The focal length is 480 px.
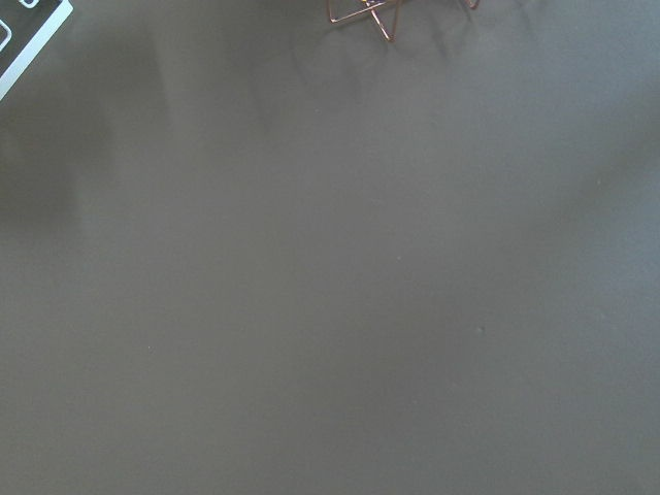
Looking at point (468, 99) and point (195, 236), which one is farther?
point (468, 99)

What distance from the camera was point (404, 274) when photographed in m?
0.40

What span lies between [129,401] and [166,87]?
0.903 feet

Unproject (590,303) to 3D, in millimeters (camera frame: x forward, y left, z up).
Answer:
(390, -212, -44)

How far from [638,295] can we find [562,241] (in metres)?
0.07

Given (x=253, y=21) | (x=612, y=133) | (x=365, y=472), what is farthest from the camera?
(x=253, y=21)

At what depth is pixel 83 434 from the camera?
365 millimetres

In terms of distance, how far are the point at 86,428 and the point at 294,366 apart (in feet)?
0.54

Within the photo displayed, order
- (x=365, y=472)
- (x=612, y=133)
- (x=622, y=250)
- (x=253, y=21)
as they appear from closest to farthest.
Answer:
1. (x=365, y=472)
2. (x=622, y=250)
3. (x=612, y=133)
4. (x=253, y=21)

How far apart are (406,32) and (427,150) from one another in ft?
0.40

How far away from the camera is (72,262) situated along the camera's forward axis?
398 millimetres

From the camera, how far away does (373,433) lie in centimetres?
36.6

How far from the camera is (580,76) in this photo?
44.1cm

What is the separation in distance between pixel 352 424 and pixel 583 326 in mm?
201

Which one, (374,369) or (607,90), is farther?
(607,90)

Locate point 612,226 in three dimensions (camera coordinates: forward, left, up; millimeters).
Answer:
(406, -239, 20)

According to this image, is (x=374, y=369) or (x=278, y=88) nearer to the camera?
(x=374, y=369)

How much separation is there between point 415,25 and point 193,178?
0.25 meters

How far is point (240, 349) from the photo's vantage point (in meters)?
0.38

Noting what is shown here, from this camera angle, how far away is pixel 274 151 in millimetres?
423

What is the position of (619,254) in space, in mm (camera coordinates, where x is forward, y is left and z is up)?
(400, -241, -3)

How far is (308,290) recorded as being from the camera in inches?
15.48

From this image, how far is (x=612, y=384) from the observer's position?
37.5cm
